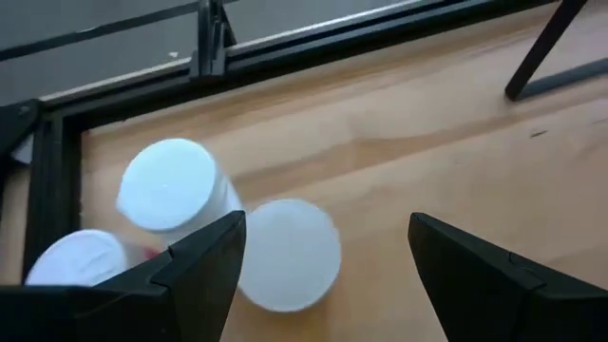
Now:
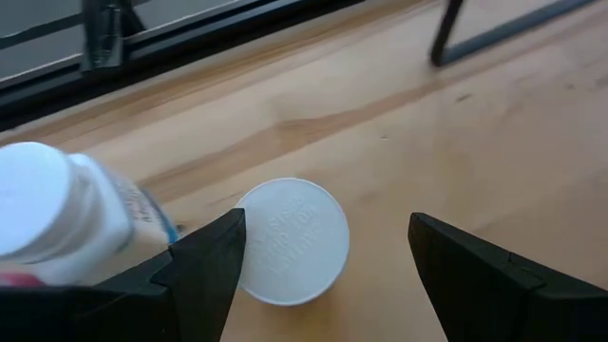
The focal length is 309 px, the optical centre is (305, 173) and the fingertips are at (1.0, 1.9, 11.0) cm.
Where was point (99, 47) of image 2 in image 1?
[208, 57]
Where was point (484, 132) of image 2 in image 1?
[557, 169]
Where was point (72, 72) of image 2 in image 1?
[182, 76]
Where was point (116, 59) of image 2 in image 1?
[219, 69]
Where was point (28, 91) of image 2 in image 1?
[144, 90]
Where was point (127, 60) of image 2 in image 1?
[227, 70]
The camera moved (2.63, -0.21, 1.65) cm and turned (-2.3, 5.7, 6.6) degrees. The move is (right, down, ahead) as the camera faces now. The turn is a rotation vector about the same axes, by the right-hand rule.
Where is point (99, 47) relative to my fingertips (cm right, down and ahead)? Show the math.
In image 1: (208, 57)
Lens distortion: small
Corrected for the turn = (208, 57) rotated by (2.3, -5.7, -6.6) degrees = (157, 52)
Parallax in x = 157 - 99 = 58 px
Pixels from centre = 157 - 305 = -148 px
Depth = (focal length * move right - pixels from centre * move ahead) / parallax = (309 * 2.63 - (-148) * 1.65) / 58 = (812.67 - (-244.2)) / 58 = 1056.87 / 58 = 18.2 cm
Right of the camera: about -12.3 cm
Down from the camera: about -7.5 cm
From the fingertips = (right, down, depth) - fingertips = (-12.3, -7.5, 18.2) - (1.0, 1.9, 11.0) = (-13.3, -9.4, 7.2) cm
If I closed now, would that point be between the fingertips? no
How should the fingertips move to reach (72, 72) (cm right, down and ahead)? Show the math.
In image 1: (182, 76)
Lens distortion: small
Corrected for the turn = (182, 76) rotated by (2.3, -5.7, -6.6) degrees = (131, 75)
Parallax in x = 131 - 72 = 59 px
Pixels from centre = 131 - 305 = -174 px
Depth = (focal length * move right - pixels from centre * move ahead) / parallax = (309 * 2.63 - (-174) * 1.65) / 59 = (812.67 - (-287.1)) / 59 = 1099.77 / 59 = 18.6 cm
Right of the camera: about -14.3 cm
Down from the camera: about -6.2 cm
From the fingertips = (right, down, depth) - fingertips = (-14.3, -6.2, 18.6) - (1.0, 1.9, 11.0) = (-15.3, -8.1, 7.6) cm
If I closed now, would that point be between the fingertips? no
